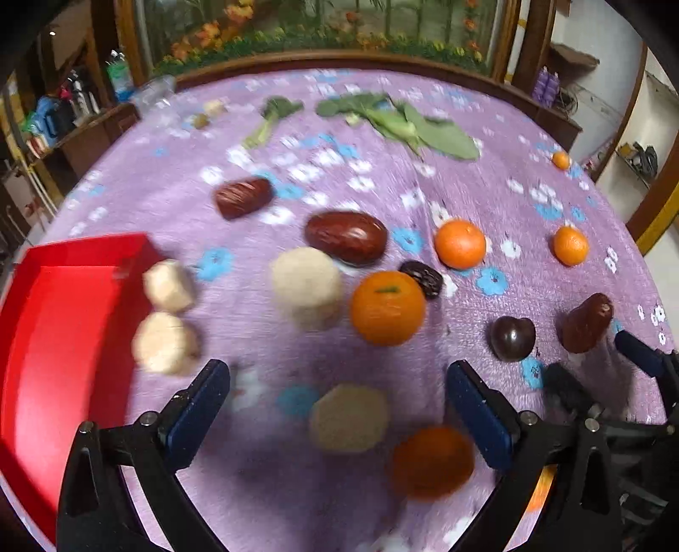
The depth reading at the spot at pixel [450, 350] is 126 mm.
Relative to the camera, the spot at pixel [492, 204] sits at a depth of 195 mm.
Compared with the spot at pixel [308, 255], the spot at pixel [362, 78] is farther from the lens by 280 mm.
